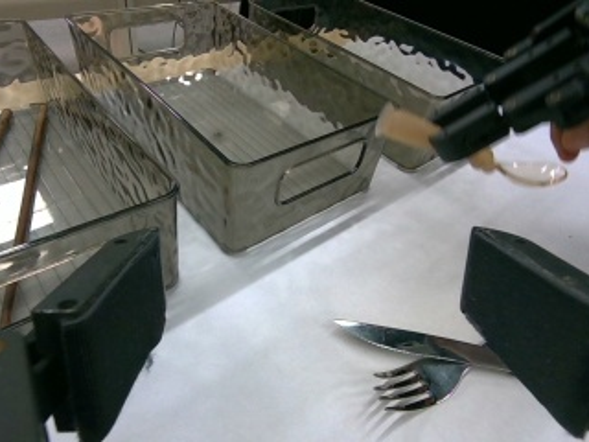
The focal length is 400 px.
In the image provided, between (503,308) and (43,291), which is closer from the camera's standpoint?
(503,308)

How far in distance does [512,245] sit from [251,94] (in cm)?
39.0

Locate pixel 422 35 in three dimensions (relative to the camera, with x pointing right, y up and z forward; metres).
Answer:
(0.151, 0.218, 0.473)

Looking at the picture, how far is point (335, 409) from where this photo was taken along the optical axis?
0.682 feet

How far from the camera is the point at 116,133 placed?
0.783ft

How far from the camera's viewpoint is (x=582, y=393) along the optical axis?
2.66 inches

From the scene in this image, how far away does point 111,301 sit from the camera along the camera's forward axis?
0.069 metres

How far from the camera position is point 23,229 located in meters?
0.255

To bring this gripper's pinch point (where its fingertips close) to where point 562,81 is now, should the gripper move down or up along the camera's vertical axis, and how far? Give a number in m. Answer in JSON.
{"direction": "up", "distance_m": 0.077}

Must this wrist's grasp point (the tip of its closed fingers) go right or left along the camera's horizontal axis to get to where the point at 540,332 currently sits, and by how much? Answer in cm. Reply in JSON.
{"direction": "right", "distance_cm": 4.0}

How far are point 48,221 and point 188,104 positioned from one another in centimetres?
19.8

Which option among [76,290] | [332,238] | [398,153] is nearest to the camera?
[76,290]

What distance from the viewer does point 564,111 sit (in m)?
0.198

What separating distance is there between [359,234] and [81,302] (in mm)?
258

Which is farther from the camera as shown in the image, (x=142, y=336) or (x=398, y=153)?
(x=398, y=153)

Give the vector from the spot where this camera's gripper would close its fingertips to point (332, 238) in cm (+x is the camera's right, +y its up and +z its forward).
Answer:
(2.2, -0.5, 18.7)

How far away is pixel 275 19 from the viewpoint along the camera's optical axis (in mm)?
429

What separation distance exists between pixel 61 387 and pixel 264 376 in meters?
0.163

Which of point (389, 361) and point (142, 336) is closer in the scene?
point (142, 336)

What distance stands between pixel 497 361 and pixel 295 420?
12.6cm

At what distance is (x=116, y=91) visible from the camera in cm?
31.7

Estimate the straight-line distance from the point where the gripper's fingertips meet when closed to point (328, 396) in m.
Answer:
0.131

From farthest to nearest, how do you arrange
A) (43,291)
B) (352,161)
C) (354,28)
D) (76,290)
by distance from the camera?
(354,28)
(352,161)
(43,291)
(76,290)

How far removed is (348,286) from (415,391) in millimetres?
76

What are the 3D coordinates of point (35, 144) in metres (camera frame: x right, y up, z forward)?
(-0.208, 0.061, 0.314)

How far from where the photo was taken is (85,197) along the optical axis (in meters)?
0.288

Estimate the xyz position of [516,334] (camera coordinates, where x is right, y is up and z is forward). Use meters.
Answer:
(0.045, -0.023, 0.081)
